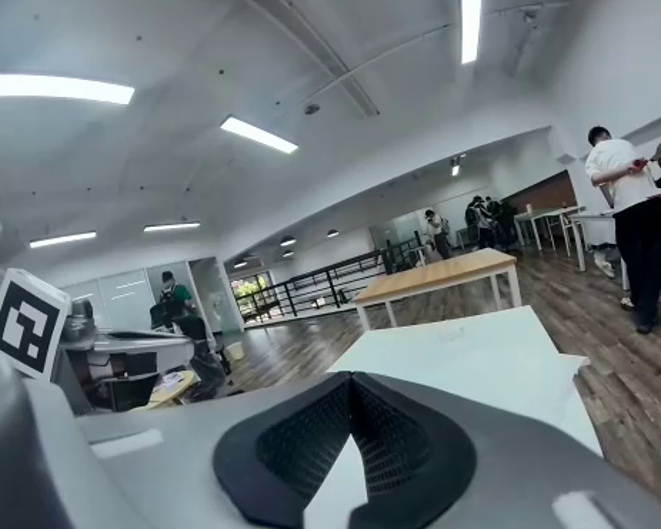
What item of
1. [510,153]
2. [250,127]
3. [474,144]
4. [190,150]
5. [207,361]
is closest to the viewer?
[207,361]

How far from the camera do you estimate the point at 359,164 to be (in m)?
3.379

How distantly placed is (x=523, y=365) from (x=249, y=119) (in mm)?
3723

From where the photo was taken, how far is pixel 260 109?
262.5 centimetres

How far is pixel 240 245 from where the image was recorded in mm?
5124

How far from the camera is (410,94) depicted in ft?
8.896

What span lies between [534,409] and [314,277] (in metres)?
4.490

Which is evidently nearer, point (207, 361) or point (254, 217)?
point (207, 361)

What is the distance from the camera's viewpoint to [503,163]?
3507 millimetres

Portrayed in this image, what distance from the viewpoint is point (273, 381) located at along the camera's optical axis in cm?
213.2

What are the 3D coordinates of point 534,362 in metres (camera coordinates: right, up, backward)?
(0.359, -0.175, -0.261)

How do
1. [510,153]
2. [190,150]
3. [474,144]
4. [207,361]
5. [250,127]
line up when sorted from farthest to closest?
[510,153], [190,150], [474,144], [250,127], [207,361]

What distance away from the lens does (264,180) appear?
4355 millimetres

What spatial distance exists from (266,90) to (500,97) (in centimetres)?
324.8

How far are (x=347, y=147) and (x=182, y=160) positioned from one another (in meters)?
2.792

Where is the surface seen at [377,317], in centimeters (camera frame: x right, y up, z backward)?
(69.9, -79.4, -310.5)

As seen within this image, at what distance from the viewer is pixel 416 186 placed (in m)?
4.406

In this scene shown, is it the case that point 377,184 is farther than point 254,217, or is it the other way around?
point 254,217

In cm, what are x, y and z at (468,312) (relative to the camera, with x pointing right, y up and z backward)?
(149.8, -52.6, -201.5)

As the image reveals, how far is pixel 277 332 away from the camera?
408.8 cm

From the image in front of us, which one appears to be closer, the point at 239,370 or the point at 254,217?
the point at 239,370

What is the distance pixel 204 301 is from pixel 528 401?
5875 mm

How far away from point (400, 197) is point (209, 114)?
388.6cm
